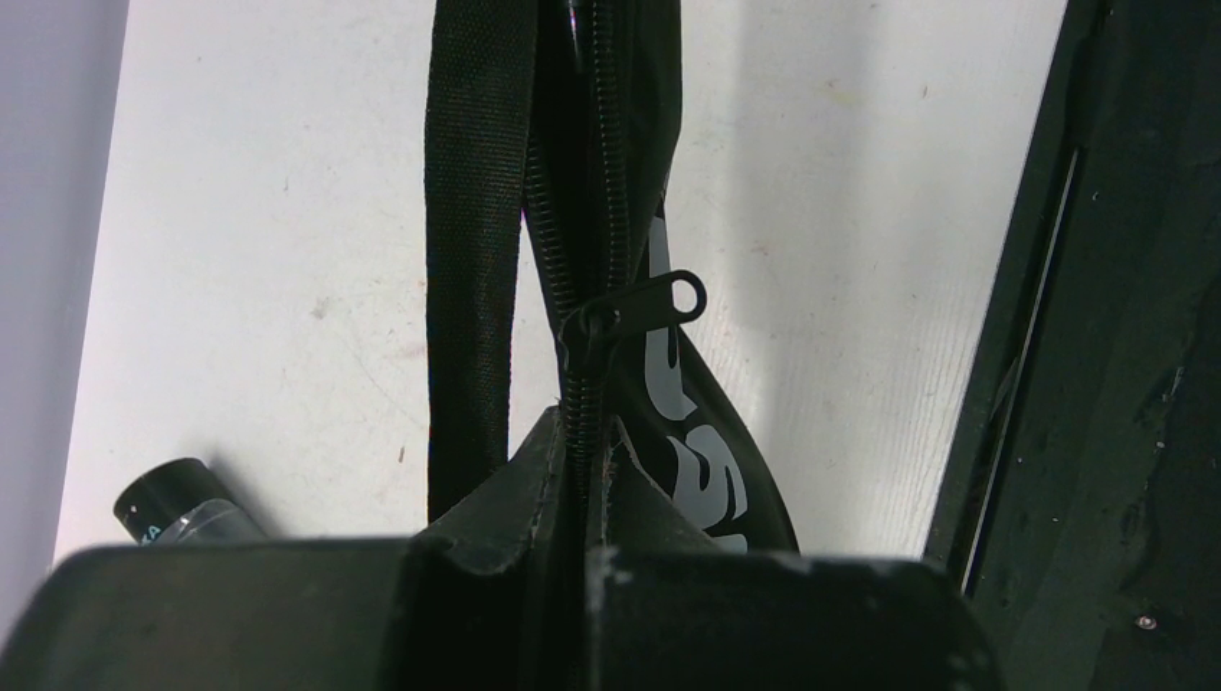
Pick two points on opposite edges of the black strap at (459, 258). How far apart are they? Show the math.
Physical size ≈ 1.6 cm
Edge pixels: (427, 256), (516, 262)
Size in the image = √((516 − 427)² + (262 − 256)²) = 89 px
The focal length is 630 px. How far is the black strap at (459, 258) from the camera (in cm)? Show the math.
Distance from the camera = focal length × physical size ÷ size in the image = 630 × 1.6 ÷ 89 = 11.3 cm
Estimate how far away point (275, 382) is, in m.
0.491
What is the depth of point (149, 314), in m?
0.535
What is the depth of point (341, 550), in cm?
3.4
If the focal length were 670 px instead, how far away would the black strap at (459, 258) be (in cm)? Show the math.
Distance from the camera = focal length × physical size ÷ size in the image = 670 × 1.6 ÷ 89 = 12.0 cm
